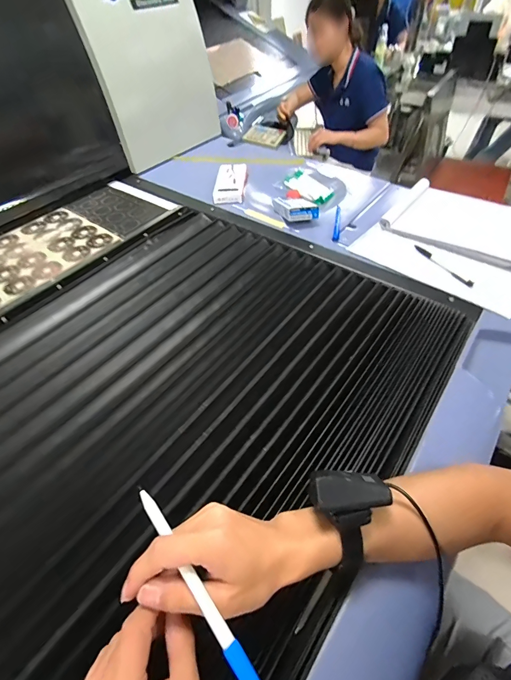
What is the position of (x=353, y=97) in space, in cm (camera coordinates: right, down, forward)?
(43.3, -107.1, 148.2)

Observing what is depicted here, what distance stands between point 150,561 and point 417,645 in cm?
27.5

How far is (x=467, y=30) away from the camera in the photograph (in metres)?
1.80

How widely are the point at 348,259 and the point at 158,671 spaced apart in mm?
623

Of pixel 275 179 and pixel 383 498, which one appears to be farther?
pixel 275 179

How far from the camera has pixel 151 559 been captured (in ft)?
0.80

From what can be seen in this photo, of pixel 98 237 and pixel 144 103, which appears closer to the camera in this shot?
pixel 98 237

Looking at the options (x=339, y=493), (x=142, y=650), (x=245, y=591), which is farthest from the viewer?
(x=339, y=493)

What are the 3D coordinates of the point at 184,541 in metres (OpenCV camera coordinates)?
(-0.053, 0.150, 0.250)

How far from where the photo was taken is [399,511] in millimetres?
316

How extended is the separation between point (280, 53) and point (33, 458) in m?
2.35

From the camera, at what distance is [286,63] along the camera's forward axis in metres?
1.93

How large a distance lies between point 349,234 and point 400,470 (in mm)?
489

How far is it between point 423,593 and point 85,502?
379 millimetres

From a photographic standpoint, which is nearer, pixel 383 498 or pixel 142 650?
pixel 142 650

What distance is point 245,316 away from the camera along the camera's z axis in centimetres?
59.4

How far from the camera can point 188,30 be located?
0.90 meters

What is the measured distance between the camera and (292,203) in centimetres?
74.8

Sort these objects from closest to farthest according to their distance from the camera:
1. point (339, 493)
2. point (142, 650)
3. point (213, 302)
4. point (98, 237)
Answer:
point (142, 650) < point (339, 493) < point (213, 302) < point (98, 237)

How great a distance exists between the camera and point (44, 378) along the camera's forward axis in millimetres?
554

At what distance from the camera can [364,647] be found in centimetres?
31.5

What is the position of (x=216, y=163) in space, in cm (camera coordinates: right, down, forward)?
(-10.6, -48.3, 91.6)

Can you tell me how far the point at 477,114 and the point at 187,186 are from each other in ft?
7.57
